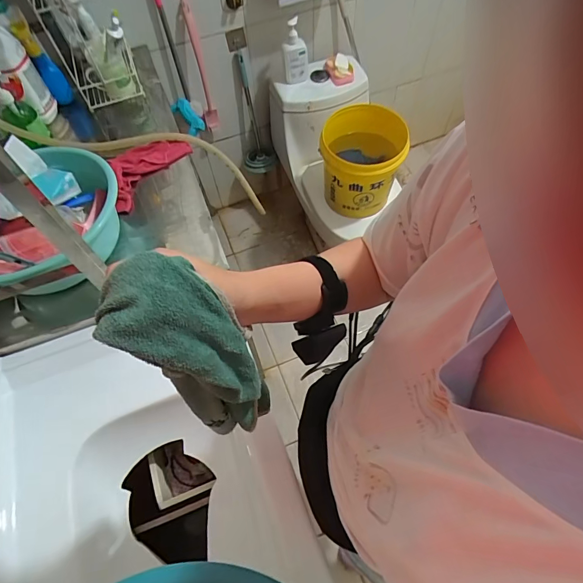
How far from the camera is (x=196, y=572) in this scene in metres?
0.471

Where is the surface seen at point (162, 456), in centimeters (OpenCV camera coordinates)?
(-27.9, 35.8, 82.1)

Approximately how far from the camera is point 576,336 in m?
0.203

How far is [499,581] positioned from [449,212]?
0.230m

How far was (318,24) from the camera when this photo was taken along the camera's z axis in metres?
1.334

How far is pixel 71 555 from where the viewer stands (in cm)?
67.8

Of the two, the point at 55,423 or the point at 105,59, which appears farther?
the point at 105,59

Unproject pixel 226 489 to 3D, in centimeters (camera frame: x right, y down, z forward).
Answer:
(-13.5, 41.0, 78.5)

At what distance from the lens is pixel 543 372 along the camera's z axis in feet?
0.707

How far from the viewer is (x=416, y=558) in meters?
0.260

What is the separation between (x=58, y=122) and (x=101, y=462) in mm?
966

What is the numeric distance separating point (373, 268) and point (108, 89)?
3.236 feet

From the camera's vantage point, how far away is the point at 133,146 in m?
0.993

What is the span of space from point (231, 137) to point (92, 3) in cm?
79.6

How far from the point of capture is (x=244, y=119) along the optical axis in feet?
5.323

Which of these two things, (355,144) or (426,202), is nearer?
(426,202)

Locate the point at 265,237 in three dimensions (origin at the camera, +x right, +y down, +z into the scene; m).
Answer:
(-0.130, -0.269, 1.896)

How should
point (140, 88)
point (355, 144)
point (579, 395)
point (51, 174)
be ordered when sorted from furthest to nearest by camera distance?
point (355, 144)
point (140, 88)
point (51, 174)
point (579, 395)

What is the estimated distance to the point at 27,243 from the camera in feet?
2.424

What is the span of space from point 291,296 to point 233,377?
0.313ft

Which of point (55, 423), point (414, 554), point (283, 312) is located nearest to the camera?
point (414, 554)

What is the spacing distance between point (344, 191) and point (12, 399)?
1.015 meters

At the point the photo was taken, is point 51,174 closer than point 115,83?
Yes
